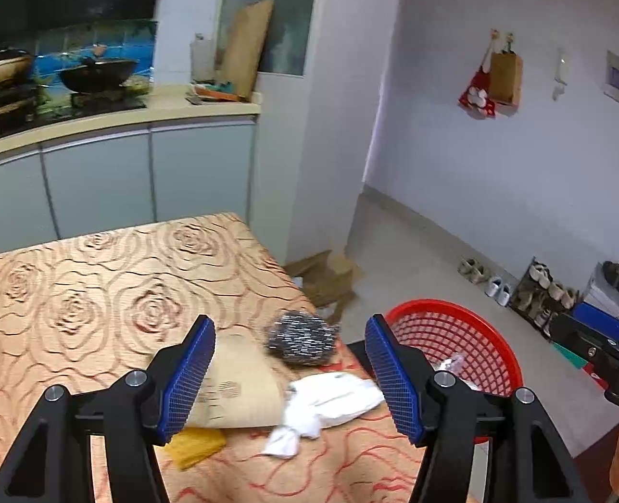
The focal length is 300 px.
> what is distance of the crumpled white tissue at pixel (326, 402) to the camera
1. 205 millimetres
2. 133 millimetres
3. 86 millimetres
1
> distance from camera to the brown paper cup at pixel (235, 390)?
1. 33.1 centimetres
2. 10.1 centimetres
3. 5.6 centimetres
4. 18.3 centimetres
4
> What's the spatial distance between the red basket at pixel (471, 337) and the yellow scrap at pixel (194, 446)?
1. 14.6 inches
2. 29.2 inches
1
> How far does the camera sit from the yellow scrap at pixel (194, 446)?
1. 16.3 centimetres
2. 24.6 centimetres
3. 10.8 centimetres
1
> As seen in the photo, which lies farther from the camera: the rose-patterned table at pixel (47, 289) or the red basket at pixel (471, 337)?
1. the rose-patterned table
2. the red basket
2
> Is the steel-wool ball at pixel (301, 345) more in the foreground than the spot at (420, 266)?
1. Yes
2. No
1
